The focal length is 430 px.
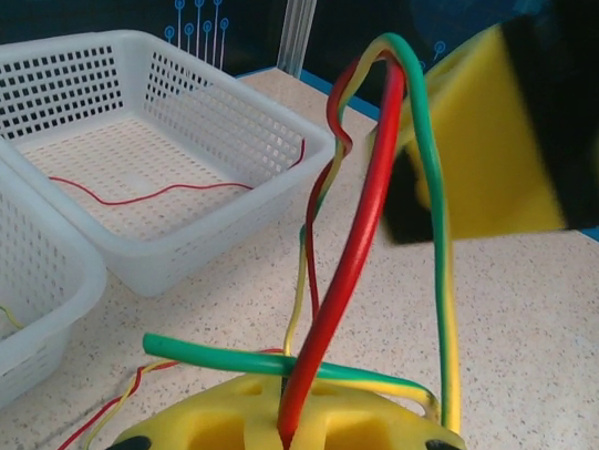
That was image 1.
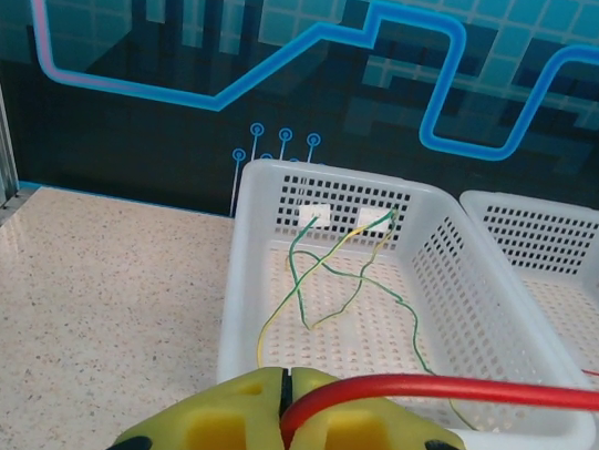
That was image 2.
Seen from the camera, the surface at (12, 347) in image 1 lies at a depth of 21.4 cm.
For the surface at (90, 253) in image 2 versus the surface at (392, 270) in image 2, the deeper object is the surface at (392, 270) in image 2.
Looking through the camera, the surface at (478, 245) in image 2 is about 46.3 cm away.
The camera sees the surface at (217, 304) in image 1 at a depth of 39.1 cm.
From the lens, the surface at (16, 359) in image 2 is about 35.6 cm away.
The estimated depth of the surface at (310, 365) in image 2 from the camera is 41.1 cm.
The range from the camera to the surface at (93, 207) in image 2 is 55.1 cm.
